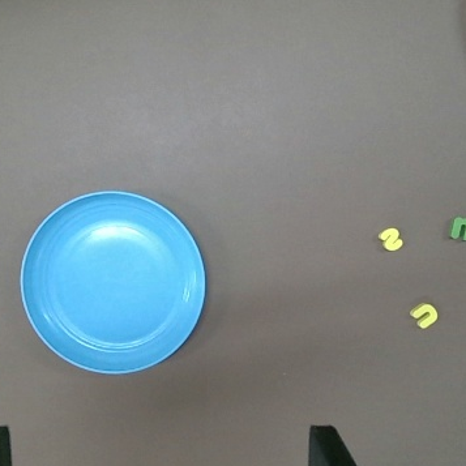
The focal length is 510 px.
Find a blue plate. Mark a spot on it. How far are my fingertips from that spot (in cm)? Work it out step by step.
Where the fingertips would meet: pixel (161, 437), depth ≈ 16.4 cm
Blue plate: pixel (112, 282), depth ≈ 56.1 cm
Ahead = object depth − fingertip depth = 56.1 − 16.4 = 39.7 cm
Right of the fingertips ≈ -7.9 cm
Down from the fingertips ≈ -2.2 cm
Straight-line distance = √(ahead² + right² + down²) = √(39.7² + (-7.9)² + (-2.2)²) = 40.5 cm
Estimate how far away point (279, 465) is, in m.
0.583
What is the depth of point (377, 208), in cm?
55.8
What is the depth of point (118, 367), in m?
0.556
